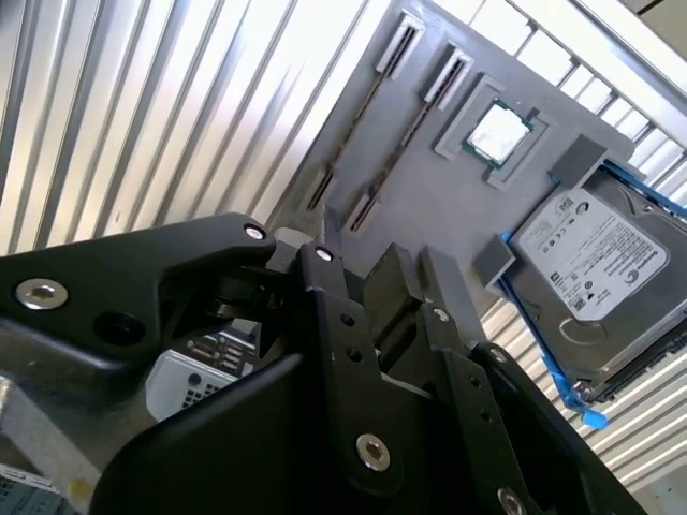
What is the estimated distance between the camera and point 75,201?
338 millimetres

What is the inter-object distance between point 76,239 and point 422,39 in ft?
1.06

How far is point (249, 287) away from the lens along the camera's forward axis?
0.10 meters

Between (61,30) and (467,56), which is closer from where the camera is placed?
(467,56)

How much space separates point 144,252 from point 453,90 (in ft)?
0.78

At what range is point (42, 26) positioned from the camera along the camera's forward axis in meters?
0.28

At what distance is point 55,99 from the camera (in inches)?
11.76

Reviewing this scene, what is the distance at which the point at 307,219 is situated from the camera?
33.9cm

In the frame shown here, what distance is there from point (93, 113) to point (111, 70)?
3.5cm

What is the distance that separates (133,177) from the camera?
32.8 centimetres

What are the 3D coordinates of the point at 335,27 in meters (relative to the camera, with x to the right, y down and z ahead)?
(-0.004, -0.149, 0.274)

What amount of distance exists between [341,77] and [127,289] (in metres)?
0.26

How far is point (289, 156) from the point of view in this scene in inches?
12.53

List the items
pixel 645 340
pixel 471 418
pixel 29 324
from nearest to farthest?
pixel 29 324
pixel 471 418
pixel 645 340

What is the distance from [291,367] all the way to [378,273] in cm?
7.6

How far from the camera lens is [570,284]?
266mm

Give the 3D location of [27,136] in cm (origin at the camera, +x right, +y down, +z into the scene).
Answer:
(-23.4, -8.9, 31.2)

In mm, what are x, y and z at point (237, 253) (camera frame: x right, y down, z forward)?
(-24, -1, 98)

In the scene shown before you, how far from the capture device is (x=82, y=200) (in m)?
0.34

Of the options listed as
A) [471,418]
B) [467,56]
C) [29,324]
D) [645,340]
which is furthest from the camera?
[467,56]

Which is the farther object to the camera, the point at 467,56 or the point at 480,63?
the point at 480,63

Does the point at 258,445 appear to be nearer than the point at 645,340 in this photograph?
Yes

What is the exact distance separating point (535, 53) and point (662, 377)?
36.3cm
